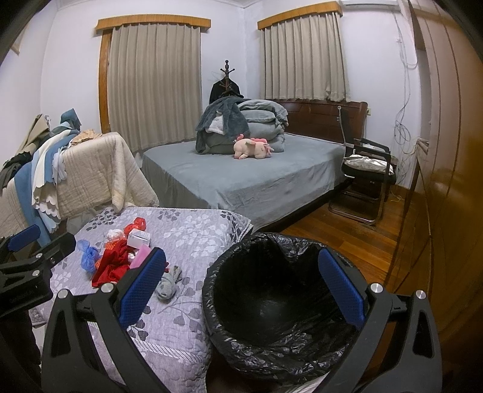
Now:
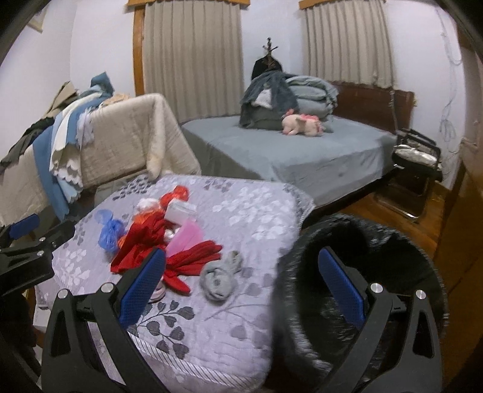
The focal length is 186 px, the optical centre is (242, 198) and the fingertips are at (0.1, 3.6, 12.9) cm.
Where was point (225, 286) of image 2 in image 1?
[167, 288]
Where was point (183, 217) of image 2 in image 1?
[139, 243]
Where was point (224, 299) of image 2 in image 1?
[168, 298]
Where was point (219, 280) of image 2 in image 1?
[163, 285]
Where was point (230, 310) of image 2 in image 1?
[174, 306]
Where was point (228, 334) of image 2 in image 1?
[172, 322]
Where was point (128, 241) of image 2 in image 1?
[102, 263]
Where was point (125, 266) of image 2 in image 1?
[102, 281]
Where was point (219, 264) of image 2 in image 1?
[164, 275]
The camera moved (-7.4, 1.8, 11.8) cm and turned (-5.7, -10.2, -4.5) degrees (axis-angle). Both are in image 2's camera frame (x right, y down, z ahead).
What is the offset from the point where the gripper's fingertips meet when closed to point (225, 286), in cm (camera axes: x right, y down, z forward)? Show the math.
Match in image 1: (167, 288)
Lens distortion: too large to triangulate
Estimated depth: about 21.7 cm
Right of the camera: about -2.1 cm
Down from the camera: about 11.2 cm
From the fingertips = (right, down, depth) - fingertips = (-2.1, 11.2, 21.7) - (0.1, 3.6, 12.9) = (-2.2, 7.6, 8.8) cm
If I closed now, would that point be between the fingertips? no
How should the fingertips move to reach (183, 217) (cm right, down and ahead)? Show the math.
Match in image 1: (139, 243)
Lens distortion: too large to triangulate
Estimated depth: about 30.9 cm
Right of the camera: about -10.3 cm
Down from the camera: about 3.4 cm
From the fingertips = (right, down, depth) - fingertips = (-10.3, 3.4, 30.9) - (0.1, 3.6, 12.9) = (-10.4, -0.2, 18.0) cm
If I closed now, would that point be between the fingertips? no
